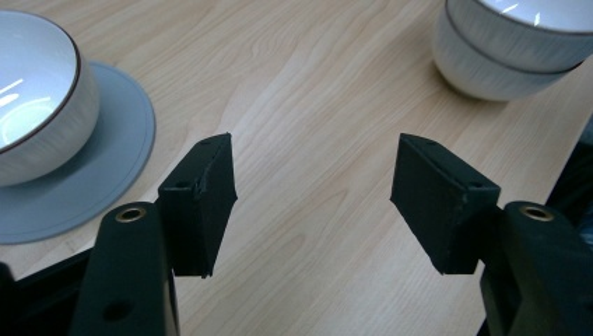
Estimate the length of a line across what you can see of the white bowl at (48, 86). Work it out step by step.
Physical size ≈ 9.5 cm
Edges: (49, 21), (49, 171)
Size in pixels = 171 − 21 = 150 px
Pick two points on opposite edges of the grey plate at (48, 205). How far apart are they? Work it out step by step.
Physical size ≈ 13.7 cm
Edges: (26, 241), (137, 86)
Size in pixels = √((137 − 26)² + (241 − 86)²) = 191 px
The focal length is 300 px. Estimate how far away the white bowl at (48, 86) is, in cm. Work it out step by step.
Depth = focal length × physical size ÷ size in pixels = 300 × 9.5 ÷ 150 = 19.0 cm
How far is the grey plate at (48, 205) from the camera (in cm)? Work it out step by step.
Depth = focal length × physical size ÷ size in pixels = 300 × 13.7 ÷ 191 = 21.5 cm
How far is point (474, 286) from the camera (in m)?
0.206
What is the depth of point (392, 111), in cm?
26.9
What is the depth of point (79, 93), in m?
0.178
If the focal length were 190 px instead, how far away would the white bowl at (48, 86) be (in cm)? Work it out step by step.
Depth = focal length × physical size ÷ size in pixels = 190 × 9.5 ÷ 150 = 12.0 cm
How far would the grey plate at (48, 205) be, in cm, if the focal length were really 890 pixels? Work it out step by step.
Depth = focal length × physical size ÷ size in pixels = 890 × 13.7 ÷ 191 = 63.8 cm
